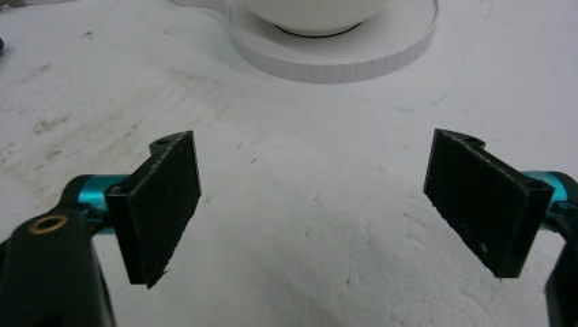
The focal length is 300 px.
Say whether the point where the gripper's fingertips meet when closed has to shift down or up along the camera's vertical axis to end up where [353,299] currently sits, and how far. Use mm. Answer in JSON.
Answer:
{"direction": "down", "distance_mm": 50}

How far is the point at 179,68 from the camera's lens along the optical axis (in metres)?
0.224

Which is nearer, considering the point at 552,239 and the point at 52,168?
the point at 552,239

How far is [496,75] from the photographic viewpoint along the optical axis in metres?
0.193

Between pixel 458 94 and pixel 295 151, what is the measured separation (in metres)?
0.111

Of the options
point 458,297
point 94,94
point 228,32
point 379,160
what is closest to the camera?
point 458,297

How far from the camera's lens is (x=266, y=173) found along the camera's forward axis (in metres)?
0.162

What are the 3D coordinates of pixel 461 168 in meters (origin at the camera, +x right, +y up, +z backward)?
(0.052, -0.002, -0.089)

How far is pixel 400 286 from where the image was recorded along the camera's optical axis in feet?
0.404

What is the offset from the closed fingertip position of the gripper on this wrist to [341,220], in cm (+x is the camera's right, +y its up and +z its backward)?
(1.7, -2.1, -3.0)

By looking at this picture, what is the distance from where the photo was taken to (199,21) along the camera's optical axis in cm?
26.4

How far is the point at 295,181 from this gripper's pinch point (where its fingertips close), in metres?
0.045

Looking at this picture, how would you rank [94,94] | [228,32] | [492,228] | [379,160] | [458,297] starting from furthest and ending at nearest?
[228,32]
[94,94]
[379,160]
[458,297]
[492,228]

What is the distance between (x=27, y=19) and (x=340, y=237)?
36.6 cm

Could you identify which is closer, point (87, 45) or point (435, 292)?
point (435, 292)

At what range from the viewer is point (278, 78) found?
0.682ft

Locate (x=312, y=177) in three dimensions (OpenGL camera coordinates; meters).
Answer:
(0.013, -0.008, -0.158)

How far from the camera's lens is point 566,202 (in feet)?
0.233

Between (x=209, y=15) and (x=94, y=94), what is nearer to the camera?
(x=94, y=94)

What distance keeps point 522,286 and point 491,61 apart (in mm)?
152

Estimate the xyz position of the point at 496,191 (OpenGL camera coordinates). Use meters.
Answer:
(0.053, -0.007, -0.075)

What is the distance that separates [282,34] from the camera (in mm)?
216

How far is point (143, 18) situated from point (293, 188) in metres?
0.236

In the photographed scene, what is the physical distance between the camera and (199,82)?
0.212 meters

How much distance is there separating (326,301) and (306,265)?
0.057 ft

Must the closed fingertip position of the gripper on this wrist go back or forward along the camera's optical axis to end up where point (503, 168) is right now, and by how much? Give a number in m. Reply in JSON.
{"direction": "back", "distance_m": 0.038}

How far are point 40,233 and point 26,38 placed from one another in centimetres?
31.0
